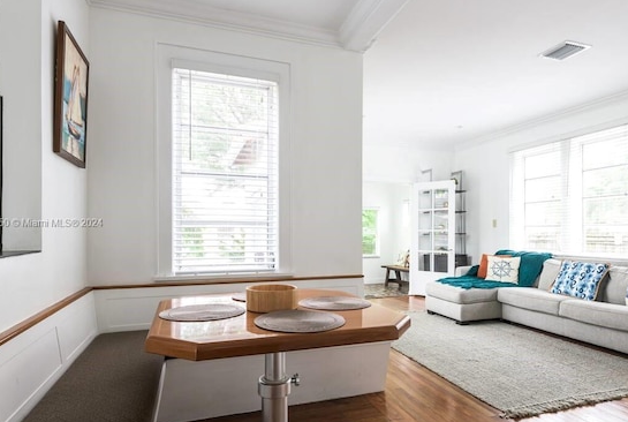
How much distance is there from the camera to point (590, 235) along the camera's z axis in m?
4.69

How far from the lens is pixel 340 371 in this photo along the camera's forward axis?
8.11 ft

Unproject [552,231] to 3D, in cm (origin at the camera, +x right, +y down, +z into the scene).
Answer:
(338, 29, 520)

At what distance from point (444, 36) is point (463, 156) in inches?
162

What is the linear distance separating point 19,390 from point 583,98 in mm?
5716

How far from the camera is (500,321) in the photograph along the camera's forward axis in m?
4.63

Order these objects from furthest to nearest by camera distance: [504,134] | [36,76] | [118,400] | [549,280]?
[504,134], [549,280], [36,76], [118,400]

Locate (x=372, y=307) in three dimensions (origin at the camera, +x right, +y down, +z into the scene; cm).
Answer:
(27, 45, 172)

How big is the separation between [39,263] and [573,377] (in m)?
3.52

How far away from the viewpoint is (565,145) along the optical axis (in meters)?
5.01

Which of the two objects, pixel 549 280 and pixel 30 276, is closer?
pixel 30 276

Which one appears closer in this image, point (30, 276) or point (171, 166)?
point (30, 276)

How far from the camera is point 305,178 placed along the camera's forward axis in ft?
9.47

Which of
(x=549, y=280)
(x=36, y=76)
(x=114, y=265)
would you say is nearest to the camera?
(x=36, y=76)

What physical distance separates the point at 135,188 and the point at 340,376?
72.8 inches

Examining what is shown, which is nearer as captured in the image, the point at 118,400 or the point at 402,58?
the point at 118,400

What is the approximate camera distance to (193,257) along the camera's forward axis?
262cm

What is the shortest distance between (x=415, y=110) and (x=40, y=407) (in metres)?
4.77

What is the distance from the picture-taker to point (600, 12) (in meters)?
2.71

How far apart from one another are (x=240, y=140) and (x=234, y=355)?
1.86m

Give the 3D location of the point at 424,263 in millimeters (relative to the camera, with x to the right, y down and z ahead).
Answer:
(1927, 916, 6433)

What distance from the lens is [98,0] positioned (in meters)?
2.50

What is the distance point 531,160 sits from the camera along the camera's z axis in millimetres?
5601
